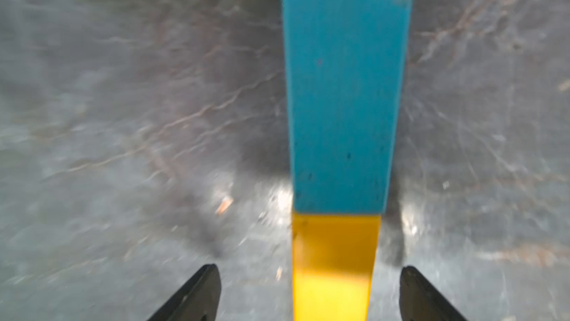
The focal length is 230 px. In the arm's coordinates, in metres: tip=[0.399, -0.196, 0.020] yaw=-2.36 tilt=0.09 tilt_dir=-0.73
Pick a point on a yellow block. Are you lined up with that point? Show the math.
Yellow block: pixel (335, 243)
Spot straight below the gripper: (306, 279)
Offset right in the image ≈ 0.009 m
Offset up in the image ≈ 0.028 m
Image right, in the arm's axes = (cos(yaw), sin(yaw)) = (cos(-2.36), sin(-2.36)) = (-0.710, -0.704)
Image up, in the arm's axes = (-sin(yaw), cos(yaw)) = (0.704, -0.710)
Move = offset right × image right + offset up × image up = 0.009 × (-0.710, -0.704) + 0.028 × (0.704, -0.710) = (0.013, -0.026) m
Goal = tip + move = (0.399, -0.196) + (0.013, -0.026) = (0.412, -0.222) m
Distance to move = √(0.013² + (-0.026)²) = 0.029 m
Lined up (within 0.02 m)? 0.029 ≥ 0.02, so no
